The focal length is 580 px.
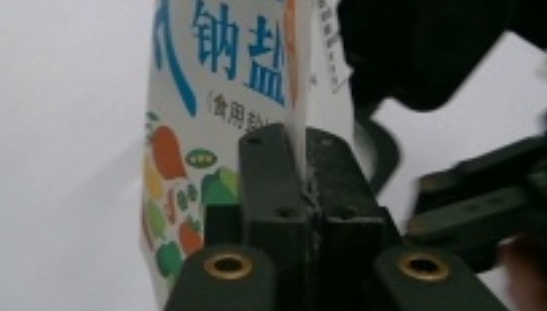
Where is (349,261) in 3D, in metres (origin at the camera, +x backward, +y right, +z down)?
(-0.084, 0.011, 0.015)

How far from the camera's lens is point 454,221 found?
0.228 metres

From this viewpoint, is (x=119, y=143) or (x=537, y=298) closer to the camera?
(x=537, y=298)

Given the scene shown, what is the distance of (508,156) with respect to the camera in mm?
241

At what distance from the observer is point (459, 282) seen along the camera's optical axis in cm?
7.3

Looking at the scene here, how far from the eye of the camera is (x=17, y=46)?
35.9 cm

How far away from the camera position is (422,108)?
299mm

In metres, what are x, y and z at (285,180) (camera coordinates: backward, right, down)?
(-0.094, 0.002, 0.004)

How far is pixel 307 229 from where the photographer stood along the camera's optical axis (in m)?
0.083

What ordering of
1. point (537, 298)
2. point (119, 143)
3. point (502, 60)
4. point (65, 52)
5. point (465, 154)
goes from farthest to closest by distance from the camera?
point (502, 60)
point (465, 154)
point (65, 52)
point (119, 143)
point (537, 298)

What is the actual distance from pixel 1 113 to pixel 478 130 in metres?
0.349

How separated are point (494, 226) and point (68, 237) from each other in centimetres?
20.0

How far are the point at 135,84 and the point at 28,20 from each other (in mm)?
86

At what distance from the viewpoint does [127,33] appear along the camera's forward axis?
1.316 feet

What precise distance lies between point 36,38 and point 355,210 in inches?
13.34

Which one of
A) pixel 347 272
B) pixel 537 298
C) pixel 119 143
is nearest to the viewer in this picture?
pixel 347 272

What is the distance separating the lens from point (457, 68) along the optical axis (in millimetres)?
283

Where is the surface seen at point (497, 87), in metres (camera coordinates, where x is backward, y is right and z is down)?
(-0.518, 0.192, -0.059)

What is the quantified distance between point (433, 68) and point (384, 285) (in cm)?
23.3

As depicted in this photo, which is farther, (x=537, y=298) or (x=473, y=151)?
(x=473, y=151)

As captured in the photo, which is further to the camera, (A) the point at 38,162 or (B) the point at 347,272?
(A) the point at 38,162

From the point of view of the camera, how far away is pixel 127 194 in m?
0.319

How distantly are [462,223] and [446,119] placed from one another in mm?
251
